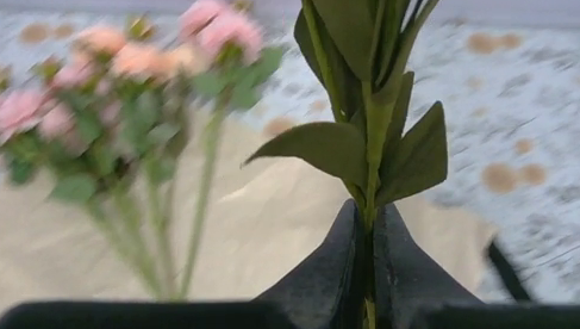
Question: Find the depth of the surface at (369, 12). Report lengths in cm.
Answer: Roughly 9.3 cm.

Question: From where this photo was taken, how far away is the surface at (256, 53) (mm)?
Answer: Roughly 648 mm.

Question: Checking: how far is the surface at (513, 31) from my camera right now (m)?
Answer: Roughly 0.659 m.

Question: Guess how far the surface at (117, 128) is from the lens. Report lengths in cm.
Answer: Roughly 61.8 cm.

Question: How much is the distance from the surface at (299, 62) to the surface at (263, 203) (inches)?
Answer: Roughly 8.0 in.

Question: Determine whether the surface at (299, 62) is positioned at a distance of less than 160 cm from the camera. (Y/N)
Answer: Y.

